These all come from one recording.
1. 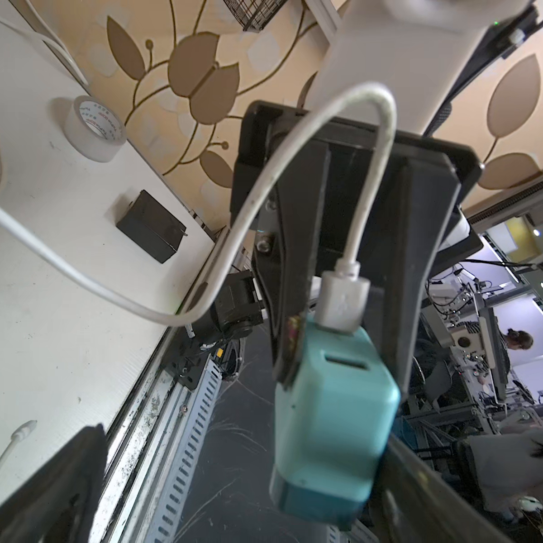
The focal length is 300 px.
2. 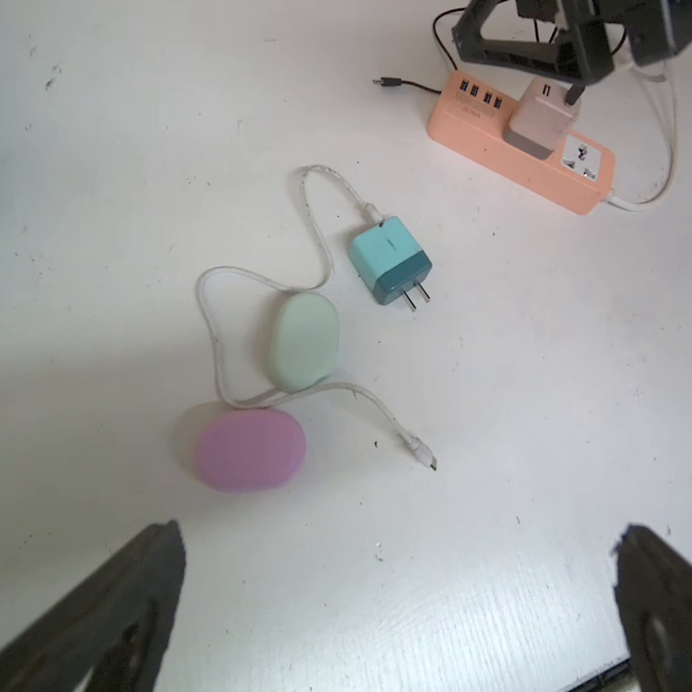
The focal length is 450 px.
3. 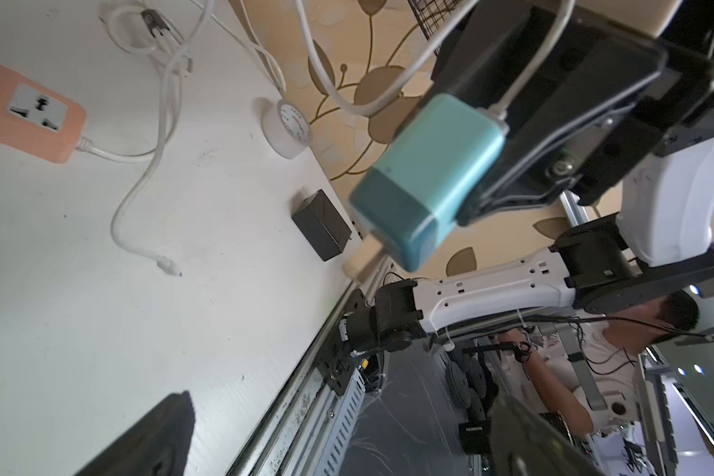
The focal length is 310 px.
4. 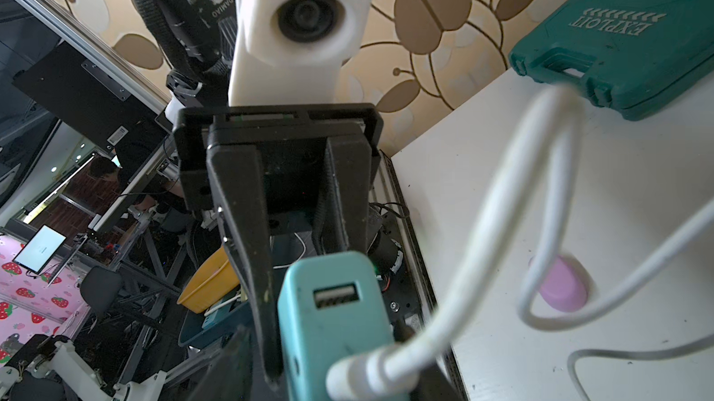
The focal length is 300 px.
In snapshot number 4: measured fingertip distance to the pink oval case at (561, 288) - 35.5 centimeters
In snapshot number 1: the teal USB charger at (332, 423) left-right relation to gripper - Right
